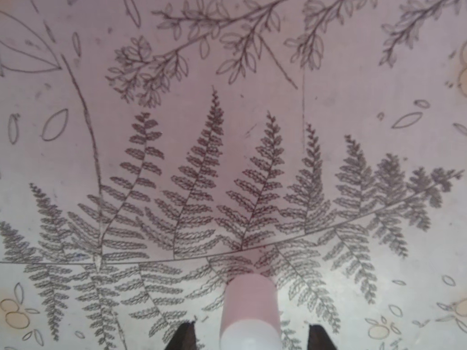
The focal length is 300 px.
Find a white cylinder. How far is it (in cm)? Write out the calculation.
Position in the image: (250, 332)
Edge pixels: (221, 321), (279, 321)
Apparent span = 279 - 221 = 58 px
Actual span ≈ 1.9 cm
Distance = focal length · actual span / apparent span = 300 · 1.9 / 58 = 9.8 cm
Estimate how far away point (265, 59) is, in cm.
8.8
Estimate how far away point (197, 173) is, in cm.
9.9
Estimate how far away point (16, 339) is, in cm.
12.5
